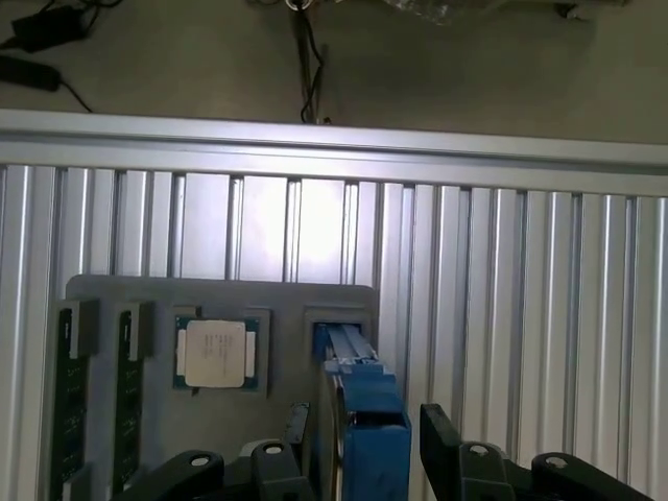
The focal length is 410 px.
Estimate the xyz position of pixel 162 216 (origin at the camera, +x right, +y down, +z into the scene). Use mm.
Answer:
(-118, -27, 282)

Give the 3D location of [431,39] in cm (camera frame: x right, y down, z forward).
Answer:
(27.8, -61.1, 115.1)

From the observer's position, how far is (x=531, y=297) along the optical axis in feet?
0.952

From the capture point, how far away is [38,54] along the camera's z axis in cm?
110.5

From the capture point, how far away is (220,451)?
10.44 inches

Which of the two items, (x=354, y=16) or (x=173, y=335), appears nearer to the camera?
(x=173, y=335)

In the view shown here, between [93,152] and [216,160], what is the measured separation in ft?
0.275

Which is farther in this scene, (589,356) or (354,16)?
(354,16)

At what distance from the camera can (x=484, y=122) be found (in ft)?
3.765

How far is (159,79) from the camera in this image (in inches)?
44.00

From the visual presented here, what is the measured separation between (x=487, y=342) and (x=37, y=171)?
13.15 inches

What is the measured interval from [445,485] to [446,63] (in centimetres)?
124.1

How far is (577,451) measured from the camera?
0.287m

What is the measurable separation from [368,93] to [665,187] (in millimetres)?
940

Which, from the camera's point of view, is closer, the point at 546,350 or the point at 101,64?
the point at 546,350

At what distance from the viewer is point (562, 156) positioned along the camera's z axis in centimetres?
29.1

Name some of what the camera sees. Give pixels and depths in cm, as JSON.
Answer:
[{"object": "small square silver chip", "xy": [216, 352], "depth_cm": 25.4}, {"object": "slatted aluminium table", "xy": [522, 313], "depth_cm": 29.0}]

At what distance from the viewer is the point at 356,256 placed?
0.940 feet
